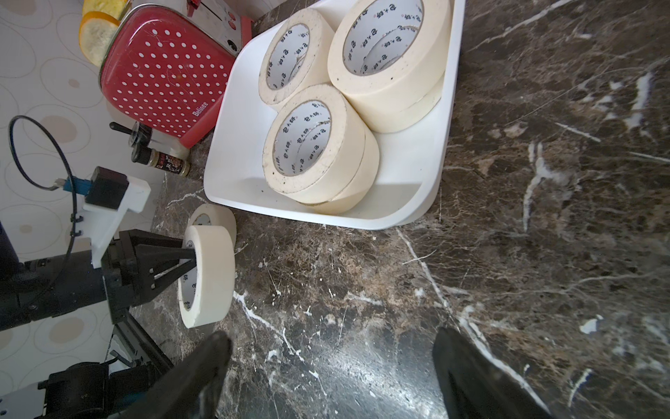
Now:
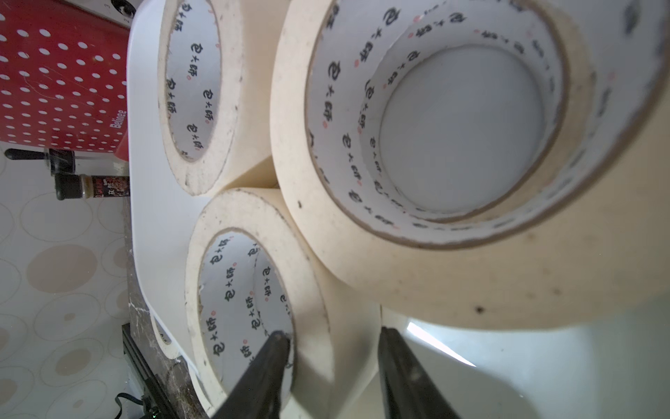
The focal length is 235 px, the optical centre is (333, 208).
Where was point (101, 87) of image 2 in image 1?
[203, 84]
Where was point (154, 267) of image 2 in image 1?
[215, 184]
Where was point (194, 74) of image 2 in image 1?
[281, 62]
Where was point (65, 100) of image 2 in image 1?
[177, 88]
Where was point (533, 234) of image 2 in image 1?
[403, 56]
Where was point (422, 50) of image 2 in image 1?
[388, 54]
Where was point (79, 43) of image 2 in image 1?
[206, 55]
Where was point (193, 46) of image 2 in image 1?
[285, 49]
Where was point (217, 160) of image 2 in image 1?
[299, 78]
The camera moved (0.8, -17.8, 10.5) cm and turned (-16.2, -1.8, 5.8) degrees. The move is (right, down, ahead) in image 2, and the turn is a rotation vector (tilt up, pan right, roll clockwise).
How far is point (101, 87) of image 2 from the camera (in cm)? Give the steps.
Same point in image 1: (203, 84)
Lens distortion: small, but non-square pixels can throw off triangulation
Depth by eye ≈ 26.9 cm
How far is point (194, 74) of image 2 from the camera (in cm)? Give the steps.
Same point in image 1: (281, 62)
Lens distortion: small, but non-square pixels can throw off triangulation
Depth by eye ≈ 15.7 cm
